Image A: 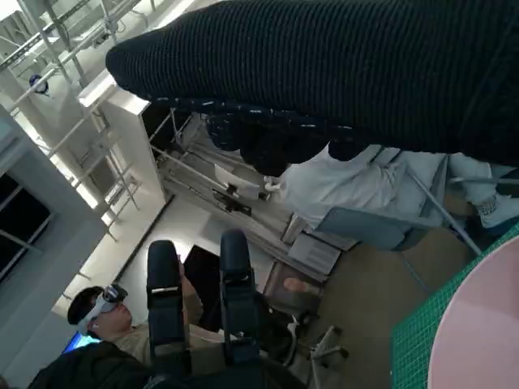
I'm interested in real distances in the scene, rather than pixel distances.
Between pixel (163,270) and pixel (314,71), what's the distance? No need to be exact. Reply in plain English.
~5 inches
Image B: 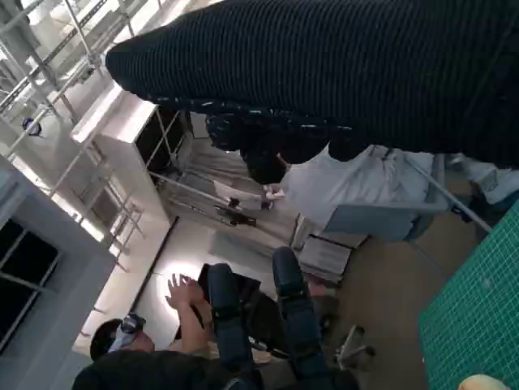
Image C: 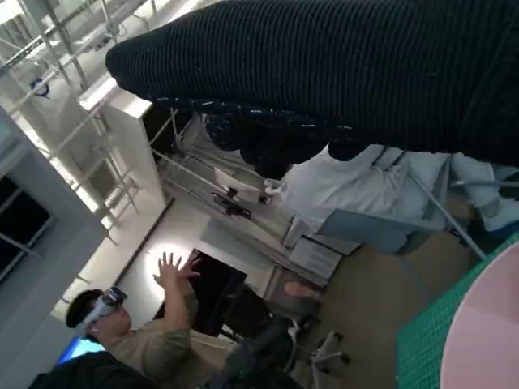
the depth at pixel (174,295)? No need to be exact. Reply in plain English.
44 inches or so.
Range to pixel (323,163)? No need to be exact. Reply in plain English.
Approximately 42 inches.
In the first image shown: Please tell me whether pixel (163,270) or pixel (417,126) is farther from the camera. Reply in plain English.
Pixel (163,270) lies farther out.
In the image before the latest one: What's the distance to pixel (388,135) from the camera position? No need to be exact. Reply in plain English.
Estimated at 3 inches.
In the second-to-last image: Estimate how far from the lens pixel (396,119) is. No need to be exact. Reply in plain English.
About 3 inches.
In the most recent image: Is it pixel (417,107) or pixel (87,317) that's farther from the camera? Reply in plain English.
That would be pixel (87,317).
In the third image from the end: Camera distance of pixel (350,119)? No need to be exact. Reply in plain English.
Roughly 3 inches from the viewpoint.
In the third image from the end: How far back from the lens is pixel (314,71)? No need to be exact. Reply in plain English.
3 inches from the camera.
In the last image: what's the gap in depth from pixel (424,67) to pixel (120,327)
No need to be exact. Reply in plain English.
Estimated 44 inches.
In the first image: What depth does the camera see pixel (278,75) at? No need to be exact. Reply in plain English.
The camera is 3 inches from pixel (278,75).
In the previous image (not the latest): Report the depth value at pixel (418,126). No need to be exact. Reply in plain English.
It's roughly 3 inches from the lens.
